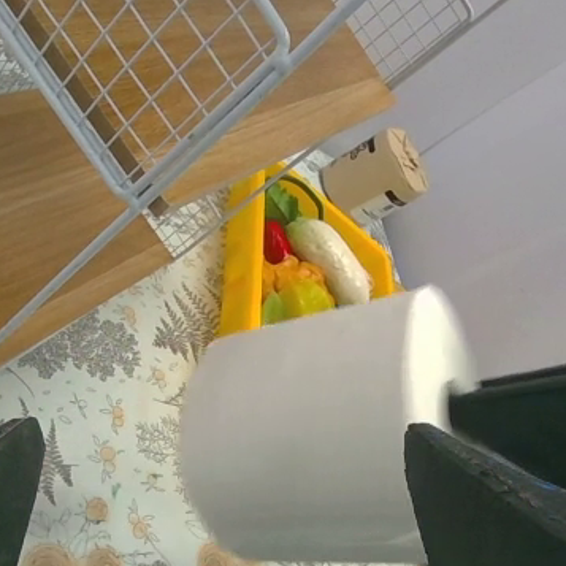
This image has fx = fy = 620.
Is the big white paper towel roll leftward or rightward of the gripper?
=> Right.
How much further along its pointing direction must the tool tip go to reach the level of the big white paper towel roll?
=> Approximately 0.053 meters.
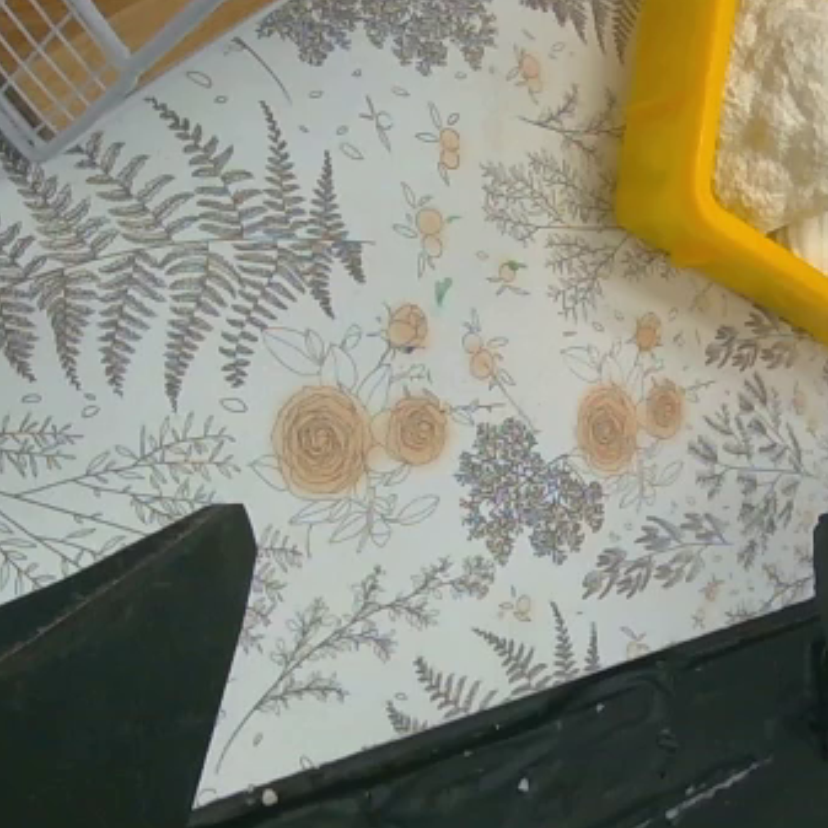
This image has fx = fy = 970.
Is the yellow bin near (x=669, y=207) leftward or rightward of the gripper?
=> Right.
How much further along its pointing direction must the tool tip go to reach the level of the yellow bin?
=> Approximately 0.249 meters.
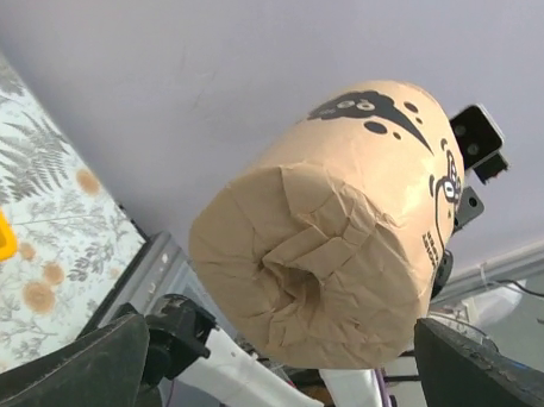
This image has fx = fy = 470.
Is the tan-wrapped roll leftward or rightward of the gripper?
=> Right.
How much further along its pointing direction must the tool tip go to reach the level of the tan-wrapped roll?
=> Approximately 0.035 meters.
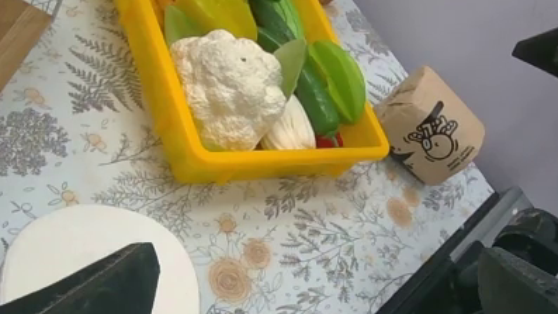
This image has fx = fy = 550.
Is the yellow bin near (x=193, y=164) leftward or rightward of the gripper?
=> Left.
How much further along its pointing direction must the tool tip go to reach the level of the yellow bin?
=> Approximately 0.218 meters.
